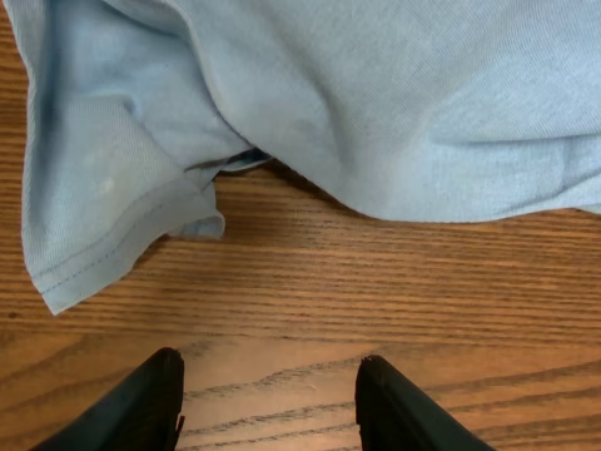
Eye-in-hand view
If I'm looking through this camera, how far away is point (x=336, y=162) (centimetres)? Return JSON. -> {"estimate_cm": 13.6}
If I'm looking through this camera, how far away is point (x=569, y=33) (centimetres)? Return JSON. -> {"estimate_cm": 13.6}
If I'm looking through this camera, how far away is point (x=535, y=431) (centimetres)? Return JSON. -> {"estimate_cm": 17.5}
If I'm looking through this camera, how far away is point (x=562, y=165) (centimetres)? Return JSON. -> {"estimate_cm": 16.0}
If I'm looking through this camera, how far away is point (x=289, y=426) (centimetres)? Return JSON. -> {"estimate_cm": 16.7}
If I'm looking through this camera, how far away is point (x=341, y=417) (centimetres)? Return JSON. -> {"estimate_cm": 16.8}
